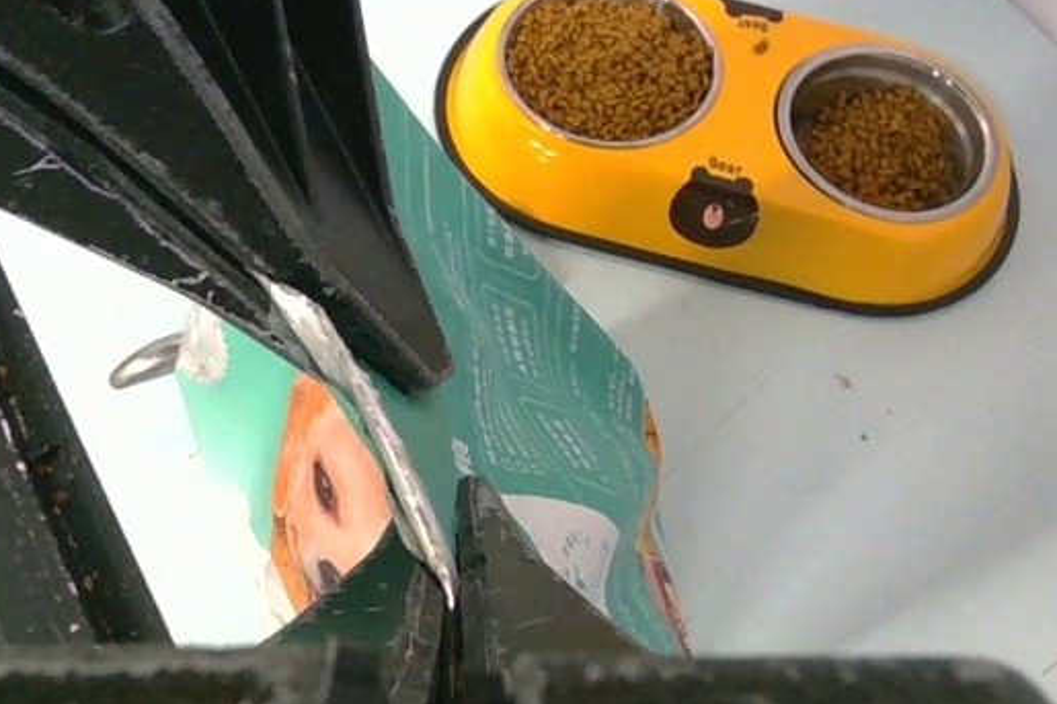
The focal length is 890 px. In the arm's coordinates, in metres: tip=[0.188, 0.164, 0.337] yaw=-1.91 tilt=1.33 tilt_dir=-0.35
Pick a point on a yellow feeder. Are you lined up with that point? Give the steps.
Yellow feeder: at (702, 200)
Spot straight below the gripper: (424, 701)
Error right in the image ≈ 0.156 m
Error up in the image ≈ 0.273 m
Image right, in the arm's axes = (cos(yaw), sin(yaw)) = (cos(-1.91), sin(-1.91)) = (-0.333, -0.943)
Image up, in the arm's axes = (-sin(yaw), cos(yaw)) = (0.943, -0.333)
Move = error right × image right + error up × image up = 0.156 × (-0.333, -0.943) + 0.273 × (0.943, -0.333) = (0.205, -0.238) m
Goal = tip + move = (0.188, 0.164) + (0.205, -0.238) = (0.393, -0.074) m
Distance to move = √(0.205² + (-0.238)²) = 0.314 m
Lined up (within 0.02 m)? 0.314 ≥ 0.02, so no
